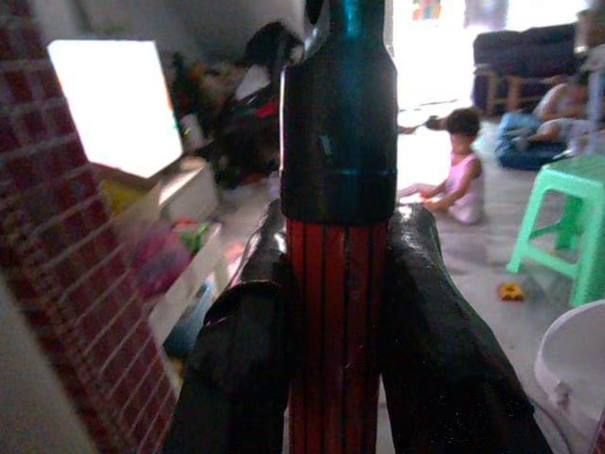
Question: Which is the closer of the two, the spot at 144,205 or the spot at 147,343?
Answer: It looks like the spot at 147,343 is nearer.

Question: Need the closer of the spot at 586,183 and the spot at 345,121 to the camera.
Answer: Should be the spot at 345,121.

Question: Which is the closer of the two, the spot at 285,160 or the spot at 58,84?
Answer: I'd say the spot at 285,160.

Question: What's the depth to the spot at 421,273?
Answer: The camera is 6.9 cm from the spot at 421,273.

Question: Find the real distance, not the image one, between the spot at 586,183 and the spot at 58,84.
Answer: About 138.9 cm.

